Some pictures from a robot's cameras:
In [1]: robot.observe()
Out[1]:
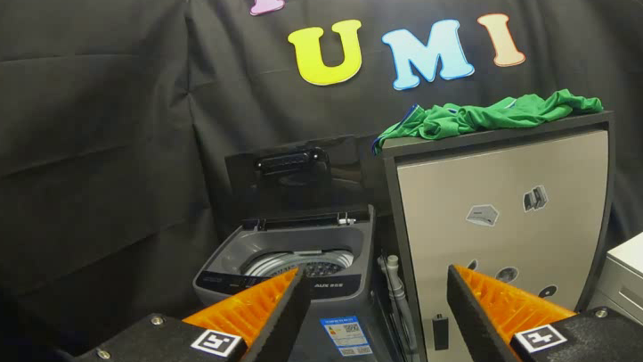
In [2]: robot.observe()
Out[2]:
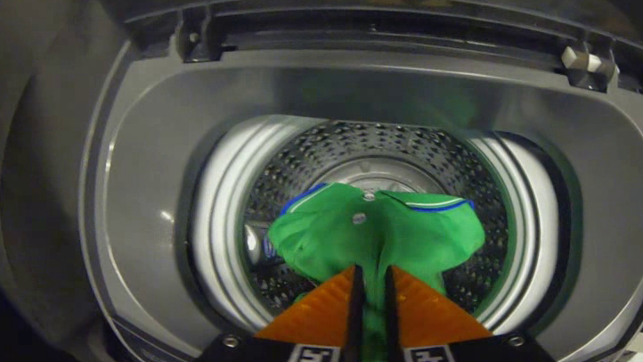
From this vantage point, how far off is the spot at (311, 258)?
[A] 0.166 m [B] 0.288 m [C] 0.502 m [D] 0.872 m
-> A
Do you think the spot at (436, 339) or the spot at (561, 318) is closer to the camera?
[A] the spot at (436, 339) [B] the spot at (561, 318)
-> A
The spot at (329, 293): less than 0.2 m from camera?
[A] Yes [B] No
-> A
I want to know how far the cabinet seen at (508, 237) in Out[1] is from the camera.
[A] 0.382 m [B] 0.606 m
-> A
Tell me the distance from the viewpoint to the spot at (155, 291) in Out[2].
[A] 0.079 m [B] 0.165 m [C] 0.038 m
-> B
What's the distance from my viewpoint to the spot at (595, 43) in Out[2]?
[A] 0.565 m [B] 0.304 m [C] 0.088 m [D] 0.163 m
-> C
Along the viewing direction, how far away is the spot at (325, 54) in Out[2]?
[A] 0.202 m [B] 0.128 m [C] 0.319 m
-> B
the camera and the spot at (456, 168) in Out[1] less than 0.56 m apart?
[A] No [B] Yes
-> B
